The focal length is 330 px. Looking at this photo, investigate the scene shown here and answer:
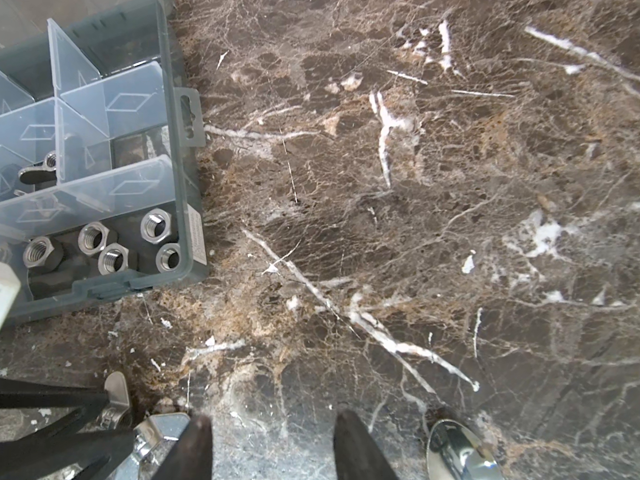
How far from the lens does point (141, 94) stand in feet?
0.714

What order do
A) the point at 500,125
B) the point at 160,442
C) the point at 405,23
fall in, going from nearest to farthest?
the point at 160,442, the point at 500,125, the point at 405,23

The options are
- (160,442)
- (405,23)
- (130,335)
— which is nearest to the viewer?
(160,442)

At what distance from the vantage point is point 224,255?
0.227 metres

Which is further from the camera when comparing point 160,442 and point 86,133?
point 86,133

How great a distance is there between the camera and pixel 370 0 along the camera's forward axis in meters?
0.269

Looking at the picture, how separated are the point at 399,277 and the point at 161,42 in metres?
0.218

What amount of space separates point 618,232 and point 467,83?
4.96 inches

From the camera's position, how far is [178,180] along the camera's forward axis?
0.624ft

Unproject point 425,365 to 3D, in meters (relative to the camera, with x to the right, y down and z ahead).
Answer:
(0.061, 0.071, 0.207)

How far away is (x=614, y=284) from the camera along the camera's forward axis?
0.214 m

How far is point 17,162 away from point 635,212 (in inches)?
16.84

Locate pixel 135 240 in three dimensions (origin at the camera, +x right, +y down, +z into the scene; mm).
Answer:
(-140, 0, 229)

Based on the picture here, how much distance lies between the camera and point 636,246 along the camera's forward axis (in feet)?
0.716

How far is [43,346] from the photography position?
217 millimetres

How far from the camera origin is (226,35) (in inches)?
10.64

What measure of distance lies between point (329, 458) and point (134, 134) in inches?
10.35

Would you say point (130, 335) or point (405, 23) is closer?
point (130, 335)

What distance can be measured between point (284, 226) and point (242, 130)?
8.1 centimetres

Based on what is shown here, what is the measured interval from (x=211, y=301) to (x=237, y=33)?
210 mm

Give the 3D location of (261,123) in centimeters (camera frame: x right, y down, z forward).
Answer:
(-4.6, -8.4, 25.0)

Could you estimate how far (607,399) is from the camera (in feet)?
0.658

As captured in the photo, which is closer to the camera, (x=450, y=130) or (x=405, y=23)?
(x=450, y=130)
